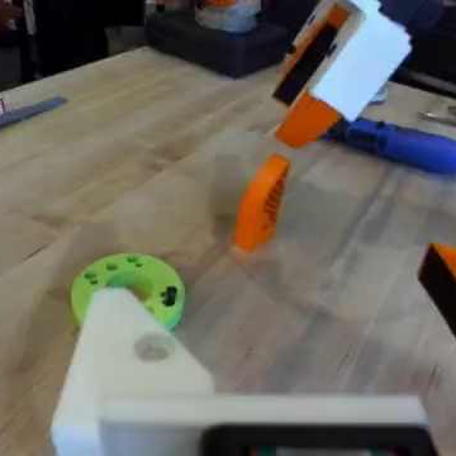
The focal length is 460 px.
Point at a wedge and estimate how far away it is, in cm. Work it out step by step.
Position in the image: (260, 204)
Opposite edges: (249, 251), (271, 154)
Span in pixels = sqrt((271 - 249)^2 + (251 - 154)^2) = 99 px
Actual span ≈ 9.4 cm
Depth = focal length * actual span / span in pixels = 460 * 9.4 / 99 = 43.7 cm
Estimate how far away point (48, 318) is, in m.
0.36
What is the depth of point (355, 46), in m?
0.30
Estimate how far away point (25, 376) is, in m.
0.32
